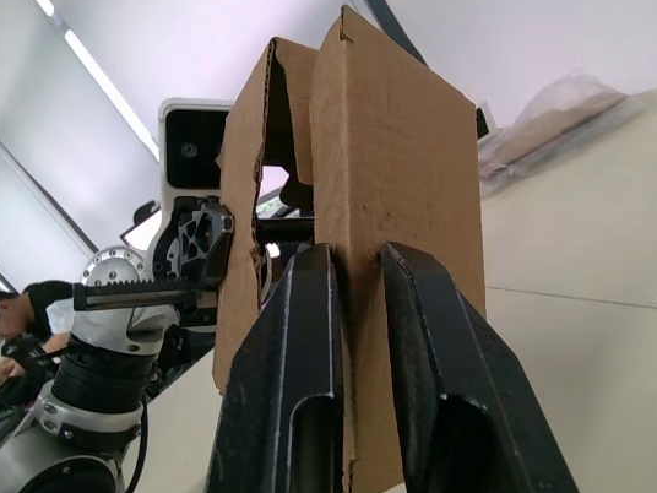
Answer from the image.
Query: What depth does the camera see the surface at (444, 122) at?
Result: Around 0.13 meters.
Query: Tell me if the surface at (468, 272) is beyond 0.31 meters from the camera. Return a boolean.
Result: False
Query: Find the distance between the surface at (60, 396) and the camera.
Result: Around 0.30 meters.
Query: What's the front-to-back distance from the surface at (330, 330) to the surface at (468, 146), relative to the camera?
Result: Around 0.08 meters.
